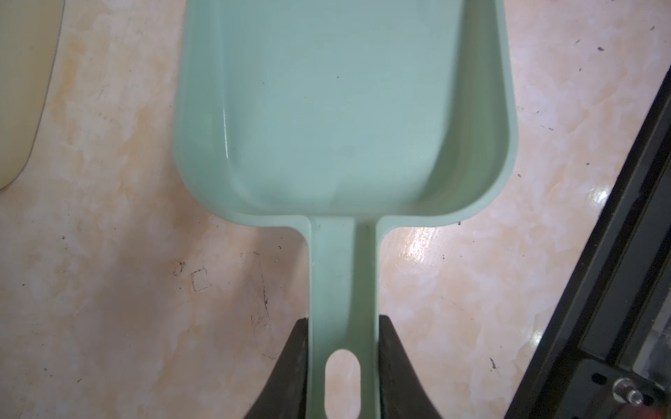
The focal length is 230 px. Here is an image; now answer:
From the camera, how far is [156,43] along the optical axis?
0.143 meters

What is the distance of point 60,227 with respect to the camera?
0.487ft

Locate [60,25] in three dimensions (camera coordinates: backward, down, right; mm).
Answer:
(-141, -98, -168)

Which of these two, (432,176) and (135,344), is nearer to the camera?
(432,176)

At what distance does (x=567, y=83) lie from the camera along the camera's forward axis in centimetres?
15.0

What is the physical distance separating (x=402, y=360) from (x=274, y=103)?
0.428 ft

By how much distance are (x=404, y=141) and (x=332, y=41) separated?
70 mm

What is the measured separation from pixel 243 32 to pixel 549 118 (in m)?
0.198

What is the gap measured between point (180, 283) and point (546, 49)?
27.3cm

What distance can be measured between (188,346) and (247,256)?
0.070 meters

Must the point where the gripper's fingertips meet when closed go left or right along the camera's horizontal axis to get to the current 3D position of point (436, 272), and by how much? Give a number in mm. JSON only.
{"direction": "right", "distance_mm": 66}

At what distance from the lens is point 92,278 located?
15.1cm

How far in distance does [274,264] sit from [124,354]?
11.4 cm

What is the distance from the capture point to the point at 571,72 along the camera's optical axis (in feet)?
0.491

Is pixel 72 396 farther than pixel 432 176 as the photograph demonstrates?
Yes

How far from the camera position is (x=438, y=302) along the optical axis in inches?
6.20

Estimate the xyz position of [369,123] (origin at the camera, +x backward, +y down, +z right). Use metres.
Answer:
(-0.134, -0.041, 0.018)

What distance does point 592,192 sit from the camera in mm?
155

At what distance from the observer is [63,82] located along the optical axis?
14.3cm

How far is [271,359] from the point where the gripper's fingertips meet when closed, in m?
0.090

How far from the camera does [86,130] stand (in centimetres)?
14.5

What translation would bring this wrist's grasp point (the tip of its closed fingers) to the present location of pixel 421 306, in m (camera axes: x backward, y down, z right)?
(-0.063, 0.015, 0.057)

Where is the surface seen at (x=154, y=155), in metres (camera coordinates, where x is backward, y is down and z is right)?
(-0.147, -0.026, -0.115)

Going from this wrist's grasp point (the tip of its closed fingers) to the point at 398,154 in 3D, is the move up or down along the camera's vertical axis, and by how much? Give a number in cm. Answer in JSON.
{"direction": "up", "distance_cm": 7.5}

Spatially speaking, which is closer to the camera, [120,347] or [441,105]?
[441,105]
